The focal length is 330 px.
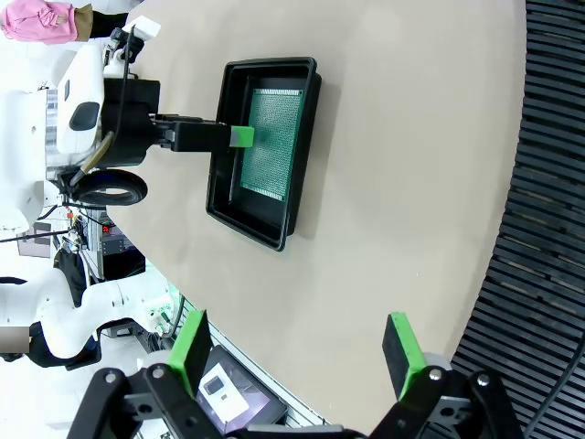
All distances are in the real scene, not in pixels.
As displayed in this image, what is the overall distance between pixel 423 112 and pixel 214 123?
7.63 inches

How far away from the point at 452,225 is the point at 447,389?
171mm

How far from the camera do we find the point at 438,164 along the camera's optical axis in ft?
0.76

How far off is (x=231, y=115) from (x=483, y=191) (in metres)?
0.29

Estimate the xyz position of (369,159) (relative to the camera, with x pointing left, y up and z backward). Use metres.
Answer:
(-0.068, 0.060, -0.275)

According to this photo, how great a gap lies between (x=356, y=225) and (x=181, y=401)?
238mm

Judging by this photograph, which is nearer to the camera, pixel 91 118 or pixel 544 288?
pixel 544 288

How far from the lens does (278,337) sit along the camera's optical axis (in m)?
0.38

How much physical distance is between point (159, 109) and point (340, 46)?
1.319ft

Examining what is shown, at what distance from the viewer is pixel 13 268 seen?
2281mm

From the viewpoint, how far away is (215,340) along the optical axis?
30.28 inches

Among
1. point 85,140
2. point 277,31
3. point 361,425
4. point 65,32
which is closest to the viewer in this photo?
point 85,140

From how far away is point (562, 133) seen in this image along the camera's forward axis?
147 millimetres

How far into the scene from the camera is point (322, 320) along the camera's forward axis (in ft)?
1.09

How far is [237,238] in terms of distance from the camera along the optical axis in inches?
16.42

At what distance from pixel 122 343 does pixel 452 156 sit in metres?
3.21

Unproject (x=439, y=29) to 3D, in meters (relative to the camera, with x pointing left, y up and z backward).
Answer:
(-0.119, 0.160, -0.211)

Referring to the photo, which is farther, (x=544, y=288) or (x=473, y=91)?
(x=473, y=91)

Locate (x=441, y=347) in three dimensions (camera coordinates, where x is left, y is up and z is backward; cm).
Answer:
(-12.6, -10.1, -24.4)

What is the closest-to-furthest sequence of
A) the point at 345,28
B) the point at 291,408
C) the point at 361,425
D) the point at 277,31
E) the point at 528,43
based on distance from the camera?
the point at 528,43
the point at 345,28
the point at 361,425
the point at 277,31
the point at 291,408

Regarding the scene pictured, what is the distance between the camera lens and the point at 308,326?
1.138ft

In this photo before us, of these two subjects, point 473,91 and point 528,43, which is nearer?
point 528,43

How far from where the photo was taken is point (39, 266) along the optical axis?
249.2 centimetres
